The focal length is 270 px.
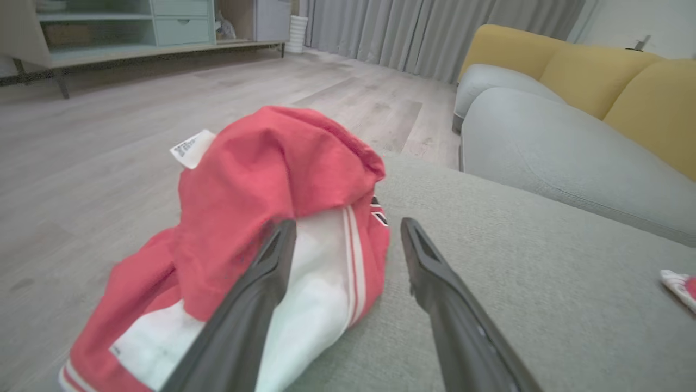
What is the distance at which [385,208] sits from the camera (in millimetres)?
277

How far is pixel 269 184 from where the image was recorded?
0.405 ft

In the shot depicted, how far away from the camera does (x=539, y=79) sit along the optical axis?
7.267 feet

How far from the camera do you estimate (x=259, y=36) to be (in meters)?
2.198

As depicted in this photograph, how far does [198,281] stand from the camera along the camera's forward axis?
11.4 cm

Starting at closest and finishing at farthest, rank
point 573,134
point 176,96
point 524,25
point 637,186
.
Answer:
point 637,186, point 573,134, point 176,96, point 524,25

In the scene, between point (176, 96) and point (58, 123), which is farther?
point (176, 96)

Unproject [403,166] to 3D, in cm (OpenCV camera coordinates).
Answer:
(7.9, -5.8, 37.5)

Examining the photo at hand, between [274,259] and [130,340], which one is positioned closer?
[274,259]

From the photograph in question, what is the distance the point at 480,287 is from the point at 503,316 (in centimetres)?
2.6

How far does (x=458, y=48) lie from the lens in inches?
120.50

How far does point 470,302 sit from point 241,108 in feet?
5.215

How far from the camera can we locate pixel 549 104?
1.087m

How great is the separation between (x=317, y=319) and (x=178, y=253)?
0.082m

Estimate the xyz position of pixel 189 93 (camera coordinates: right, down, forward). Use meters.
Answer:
(-0.899, -0.648, 1.475)

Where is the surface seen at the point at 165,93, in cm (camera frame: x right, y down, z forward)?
(-99.7, -61.9, 141.0)

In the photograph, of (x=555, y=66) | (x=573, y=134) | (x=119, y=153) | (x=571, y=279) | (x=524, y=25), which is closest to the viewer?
(x=571, y=279)

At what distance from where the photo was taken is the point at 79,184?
76.2 centimetres

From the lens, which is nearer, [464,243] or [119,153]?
[464,243]

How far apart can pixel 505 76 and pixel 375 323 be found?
2.107m

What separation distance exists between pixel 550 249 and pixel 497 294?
0.104 m

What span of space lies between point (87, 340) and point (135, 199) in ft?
2.707

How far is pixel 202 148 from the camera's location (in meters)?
0.155
